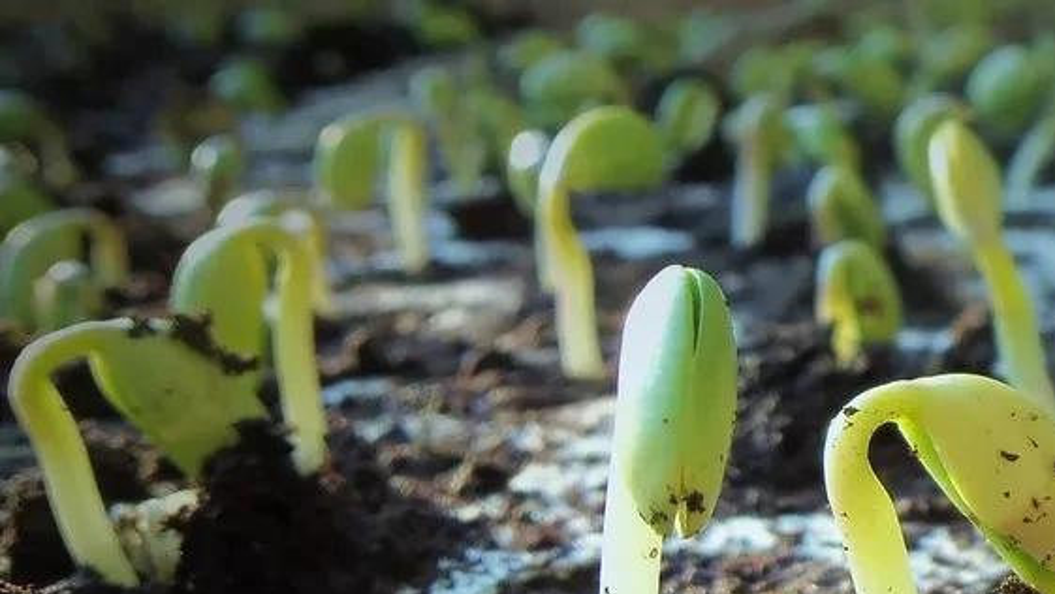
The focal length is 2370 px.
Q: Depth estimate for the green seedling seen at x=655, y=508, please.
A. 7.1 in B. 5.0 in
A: A. 7.1 in
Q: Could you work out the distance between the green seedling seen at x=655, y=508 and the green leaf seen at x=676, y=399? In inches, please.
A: 0.3 in
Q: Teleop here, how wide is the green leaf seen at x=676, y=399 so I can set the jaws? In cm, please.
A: 0.9 cm
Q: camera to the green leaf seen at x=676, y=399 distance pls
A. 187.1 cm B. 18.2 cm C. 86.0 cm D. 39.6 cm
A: B. 18.2 cm
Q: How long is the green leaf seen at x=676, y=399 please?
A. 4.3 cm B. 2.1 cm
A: B. 2.1 cm
